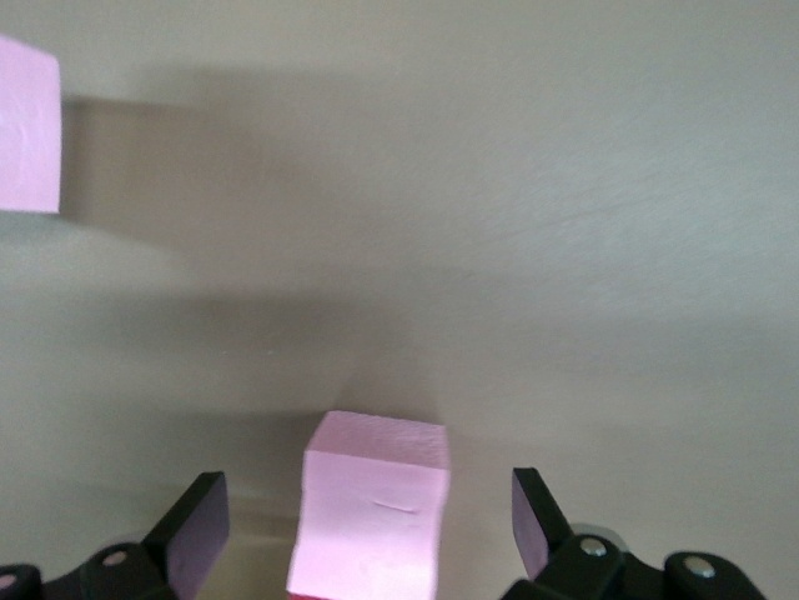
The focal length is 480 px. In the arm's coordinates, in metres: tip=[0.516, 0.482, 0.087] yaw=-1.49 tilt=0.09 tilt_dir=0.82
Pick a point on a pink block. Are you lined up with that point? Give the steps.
Pink block: pixel (376, 471)
Going straight down, the gripper lands at: (380, 441)
Offset right in the image ≈ -0.001 m
Offset up in the image ≈ -0.008 m
Image right, in the arm's axes = (cos(yaw), sin(yaw)) = (cos(-1.49), sin(-1.49)) = (0.081, -0.997)
Image up, in the arm's axes = (-sin(yaw), cos(yaw)) = (0.997, 0.081)
Move = offset right × image right + offset up × image up = -0.001 × (0.081, -0.997) + (-0.008) × (0.997, 0.081) = (-0.008, 0.000) m
New position = tip + move = (0.516, 0.482) + (-0.008, 0.000) = (0.508, 0.482) m
Length of the move = √((-0.008)² + 0.000²) = 0.008 m
Lined up (within 0.02 m)? 0.008 < 0.02, so yes
